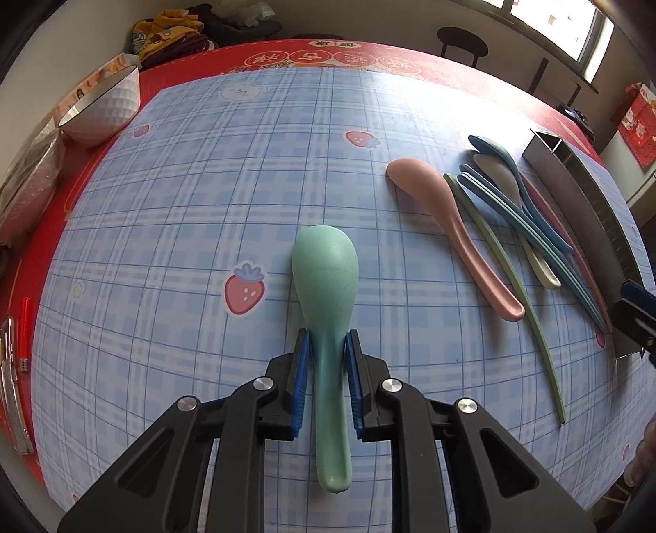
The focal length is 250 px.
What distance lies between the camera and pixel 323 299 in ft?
0.398

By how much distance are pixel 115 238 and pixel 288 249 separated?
152 mm

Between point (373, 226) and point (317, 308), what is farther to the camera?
point (373, 226)

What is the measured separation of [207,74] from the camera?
0.908ft

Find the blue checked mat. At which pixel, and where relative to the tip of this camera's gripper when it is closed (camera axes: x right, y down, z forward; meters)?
(185,213), offset (-0.104, -0.078, 0.031)

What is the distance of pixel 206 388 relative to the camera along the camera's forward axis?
117 mm

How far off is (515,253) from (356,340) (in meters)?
0.150

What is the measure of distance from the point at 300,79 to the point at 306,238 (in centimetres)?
24.9

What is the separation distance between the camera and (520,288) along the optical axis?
13.9 centimetres

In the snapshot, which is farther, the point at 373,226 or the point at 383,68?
the point at 383,68

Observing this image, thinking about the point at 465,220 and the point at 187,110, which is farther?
the point at 187,110

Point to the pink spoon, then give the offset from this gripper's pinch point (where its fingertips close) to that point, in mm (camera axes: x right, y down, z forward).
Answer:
[447, 222], offset (81, -69, 22)

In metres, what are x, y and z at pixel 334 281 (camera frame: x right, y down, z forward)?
(0.004, 0.004, 0.124)

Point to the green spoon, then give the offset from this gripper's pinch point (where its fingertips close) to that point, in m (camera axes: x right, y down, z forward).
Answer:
[326, 283], offset (0.001, -0.030, -0.008)

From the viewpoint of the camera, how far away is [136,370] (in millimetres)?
117

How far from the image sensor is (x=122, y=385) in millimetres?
111

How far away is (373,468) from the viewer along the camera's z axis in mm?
102

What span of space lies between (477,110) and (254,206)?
32.2 cm

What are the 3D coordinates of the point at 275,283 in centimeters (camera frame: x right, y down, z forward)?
(-2.9, 0.6, 14.3)

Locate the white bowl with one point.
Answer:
[109, 107]

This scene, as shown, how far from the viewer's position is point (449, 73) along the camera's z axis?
30.6cm
